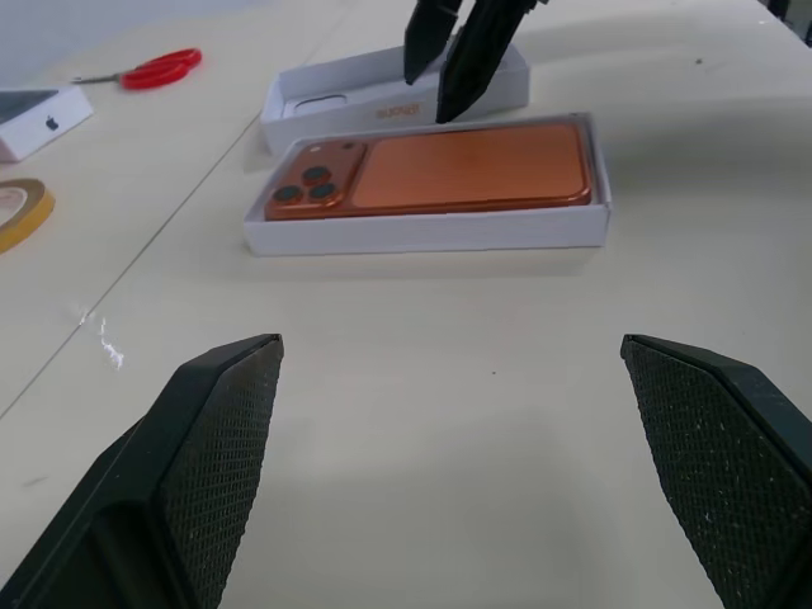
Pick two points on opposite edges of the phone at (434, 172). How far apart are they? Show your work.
Real size: about 15.9 cm
Edges: (273, 184), (588, 162)
Size in the image = sqrt((588 - 273)^2 + (184 - 162)^2) = 316 px
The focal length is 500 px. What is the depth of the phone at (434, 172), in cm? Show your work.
Depth = focal length * real size / size in the image = 500 * 15.9 / 316 = 25.2 cm
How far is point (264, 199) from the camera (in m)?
0.267
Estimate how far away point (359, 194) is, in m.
0.247
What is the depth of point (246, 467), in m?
0.081
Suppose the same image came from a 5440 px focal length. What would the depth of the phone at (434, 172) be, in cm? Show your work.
Depth = focal length * real size / size in the image = 5440 * 15.9 / 316 = 273.7 cm
